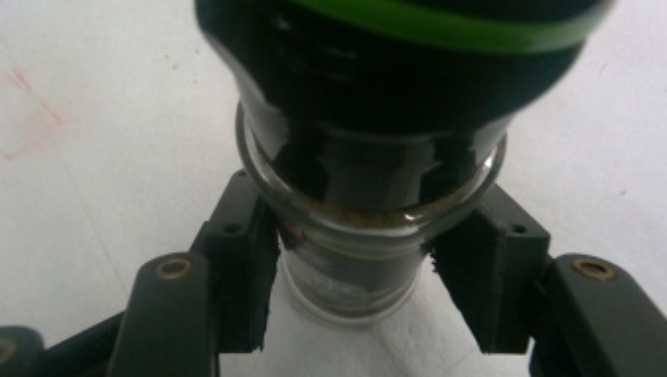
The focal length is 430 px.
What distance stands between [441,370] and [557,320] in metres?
0.067

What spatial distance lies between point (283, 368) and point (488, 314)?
69mm

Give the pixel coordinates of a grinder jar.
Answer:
(393, 123)

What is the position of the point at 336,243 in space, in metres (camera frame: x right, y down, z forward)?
(0.000, 0.009, 0.069)

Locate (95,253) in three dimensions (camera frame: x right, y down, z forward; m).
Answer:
(-0.079, 0.022, 0.140)

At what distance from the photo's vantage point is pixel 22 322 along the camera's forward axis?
0.426 ft

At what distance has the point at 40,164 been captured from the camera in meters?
0.155

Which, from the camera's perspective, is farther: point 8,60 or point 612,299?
point 8,60

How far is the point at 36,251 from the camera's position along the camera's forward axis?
14.0 centimetres

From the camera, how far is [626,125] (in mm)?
162

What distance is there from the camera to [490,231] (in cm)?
7.7

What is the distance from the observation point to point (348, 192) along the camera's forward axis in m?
0.061

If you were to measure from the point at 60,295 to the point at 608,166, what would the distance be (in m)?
0.190

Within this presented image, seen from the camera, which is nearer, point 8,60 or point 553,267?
point 553,267

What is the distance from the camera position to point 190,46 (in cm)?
18.1

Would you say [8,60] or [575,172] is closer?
[575,172]

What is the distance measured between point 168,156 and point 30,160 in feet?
0.173

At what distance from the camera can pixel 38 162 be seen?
0.155 meters
